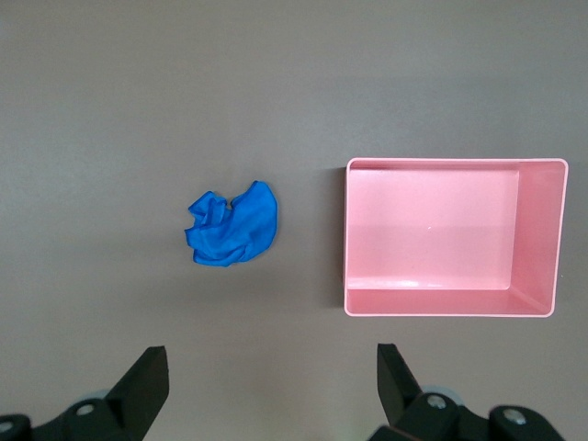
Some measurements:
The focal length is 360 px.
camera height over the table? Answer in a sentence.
The camera is at 625 millimeters.
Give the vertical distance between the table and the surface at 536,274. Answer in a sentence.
Its height is 62 millimeters.
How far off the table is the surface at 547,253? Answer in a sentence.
Its height is 81 millimeters.
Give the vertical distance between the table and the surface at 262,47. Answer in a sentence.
It's 0 millimeters up.
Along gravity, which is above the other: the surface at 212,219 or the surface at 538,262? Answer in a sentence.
The surface at 538,262 is higher.
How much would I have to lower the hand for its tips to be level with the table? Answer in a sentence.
The tips are 471 millimeters up.
